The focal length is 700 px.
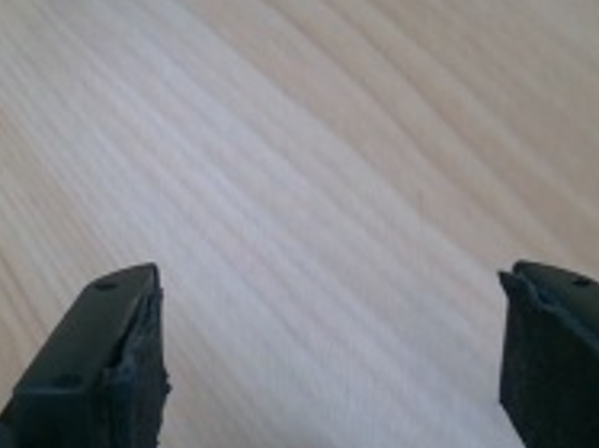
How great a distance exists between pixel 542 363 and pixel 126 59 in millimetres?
130

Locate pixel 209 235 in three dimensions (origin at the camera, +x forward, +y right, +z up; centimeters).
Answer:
(15.5, -2.0, -0.3)

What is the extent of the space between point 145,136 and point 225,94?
24 mm

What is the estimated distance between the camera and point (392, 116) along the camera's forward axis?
183 mm

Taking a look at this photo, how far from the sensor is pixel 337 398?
0.140m

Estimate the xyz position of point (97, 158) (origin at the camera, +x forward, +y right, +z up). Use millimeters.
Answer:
(160, -46, 15)

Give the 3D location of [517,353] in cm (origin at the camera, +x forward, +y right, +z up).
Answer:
(9.5, 2.9, -1.8)

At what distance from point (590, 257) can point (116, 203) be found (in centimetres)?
11.3

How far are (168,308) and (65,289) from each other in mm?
21

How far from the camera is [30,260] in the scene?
14.3cm

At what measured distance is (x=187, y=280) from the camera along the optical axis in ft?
0.485

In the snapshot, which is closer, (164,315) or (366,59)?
(164,315)

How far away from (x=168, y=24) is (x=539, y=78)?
0.104 meters

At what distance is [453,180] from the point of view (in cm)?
17.5

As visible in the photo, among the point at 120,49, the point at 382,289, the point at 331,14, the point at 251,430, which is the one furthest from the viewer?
the point at 331,14

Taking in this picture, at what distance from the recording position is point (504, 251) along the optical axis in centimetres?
16.7

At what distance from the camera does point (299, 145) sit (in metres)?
0.172

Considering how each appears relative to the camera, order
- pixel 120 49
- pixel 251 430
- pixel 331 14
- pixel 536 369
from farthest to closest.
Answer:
pixel 331 14 > pixel 120 49 > pixel 251 430 > pixel 536 369

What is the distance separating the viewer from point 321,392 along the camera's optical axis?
140mm

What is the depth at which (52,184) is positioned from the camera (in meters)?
0.154

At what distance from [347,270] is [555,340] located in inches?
2.94

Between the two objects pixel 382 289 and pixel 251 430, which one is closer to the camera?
pixel 251 430

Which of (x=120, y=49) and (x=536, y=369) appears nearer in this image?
(x=536, y=369)
